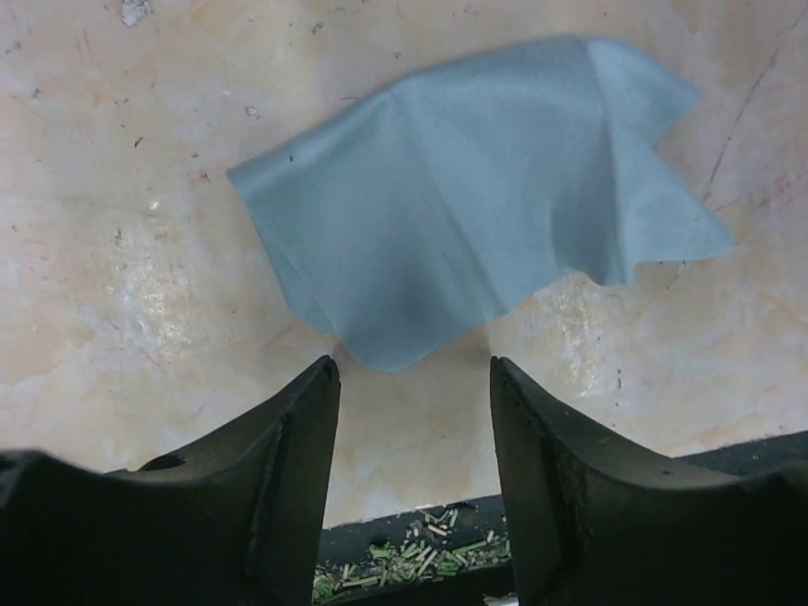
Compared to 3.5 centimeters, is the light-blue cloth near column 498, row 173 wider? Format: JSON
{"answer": true}
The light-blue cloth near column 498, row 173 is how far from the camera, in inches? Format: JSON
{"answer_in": 5.4}
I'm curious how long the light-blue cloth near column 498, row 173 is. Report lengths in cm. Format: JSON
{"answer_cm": 11.9}
